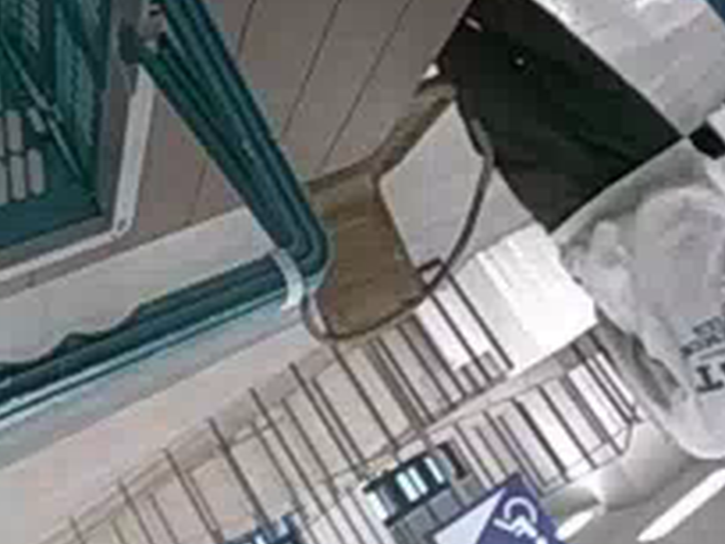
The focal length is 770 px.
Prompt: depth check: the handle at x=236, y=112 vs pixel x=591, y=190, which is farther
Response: Pixel x=591, y=190 is further.

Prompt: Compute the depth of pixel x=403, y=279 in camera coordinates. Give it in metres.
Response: 2.025m or so.

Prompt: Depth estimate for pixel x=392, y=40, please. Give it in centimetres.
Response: About 70.0cm from the camera.

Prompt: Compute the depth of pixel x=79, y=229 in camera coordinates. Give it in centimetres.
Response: Estimated at 36.1cm.

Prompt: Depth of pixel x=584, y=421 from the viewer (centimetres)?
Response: Approximately 666.4cm.

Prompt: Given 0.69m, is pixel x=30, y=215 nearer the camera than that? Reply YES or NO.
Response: YES

